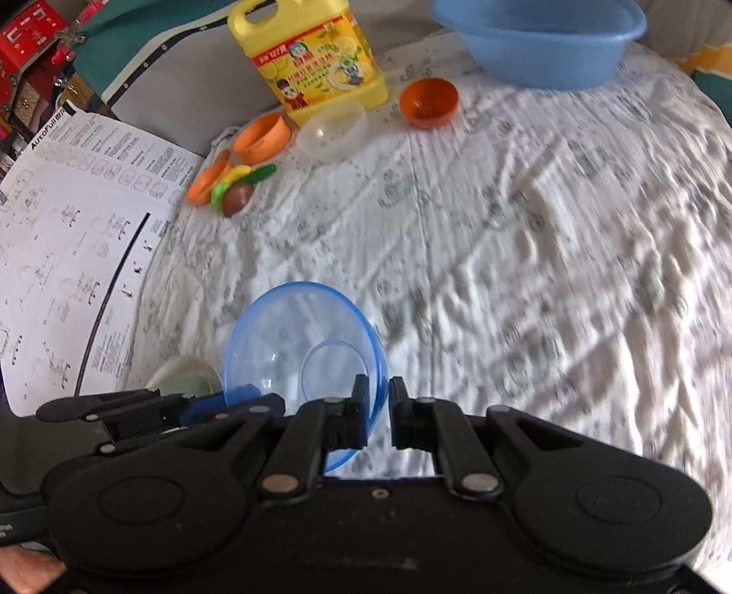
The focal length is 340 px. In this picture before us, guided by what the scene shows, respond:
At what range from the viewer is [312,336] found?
0.180m

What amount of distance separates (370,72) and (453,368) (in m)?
0.384

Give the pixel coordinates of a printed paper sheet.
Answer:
[69,238]

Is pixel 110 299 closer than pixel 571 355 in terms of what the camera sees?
No

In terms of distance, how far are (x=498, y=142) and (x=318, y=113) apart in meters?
0.238

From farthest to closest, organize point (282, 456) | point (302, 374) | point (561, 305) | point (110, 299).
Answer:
point (110, 299)
point (561, 305)
point (302, 374)
point (282, 456)

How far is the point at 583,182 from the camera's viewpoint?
0.243 metres

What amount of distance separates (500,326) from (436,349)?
4.7 cm

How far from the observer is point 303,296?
17.1cm

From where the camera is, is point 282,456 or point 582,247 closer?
point 282,456

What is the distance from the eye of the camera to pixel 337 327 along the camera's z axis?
0.173m

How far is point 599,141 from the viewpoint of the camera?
25.2 centimetres

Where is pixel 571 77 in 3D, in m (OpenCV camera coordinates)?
(0.217, -0.253, 0.274)

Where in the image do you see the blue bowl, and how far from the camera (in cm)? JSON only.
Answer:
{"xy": [293, 338], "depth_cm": 18.2}

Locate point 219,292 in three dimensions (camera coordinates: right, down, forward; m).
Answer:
(-0.183, -0.012, 0.361)

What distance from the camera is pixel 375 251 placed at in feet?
0.979

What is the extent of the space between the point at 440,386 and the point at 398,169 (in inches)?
8.96

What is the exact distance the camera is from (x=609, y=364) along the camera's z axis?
177 mm

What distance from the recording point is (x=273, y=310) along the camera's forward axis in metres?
0.177
